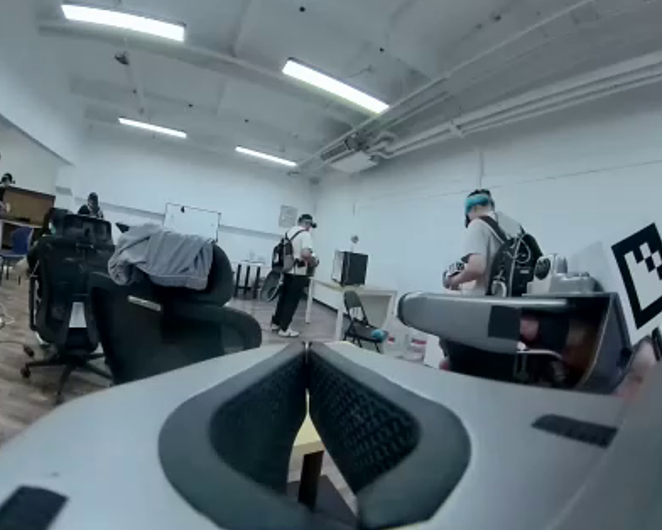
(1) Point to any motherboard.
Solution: Not in this picture.
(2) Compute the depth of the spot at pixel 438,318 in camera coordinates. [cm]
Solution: 16
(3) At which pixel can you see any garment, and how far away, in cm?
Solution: 162,255, 46 centimeters
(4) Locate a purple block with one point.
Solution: Not in view.
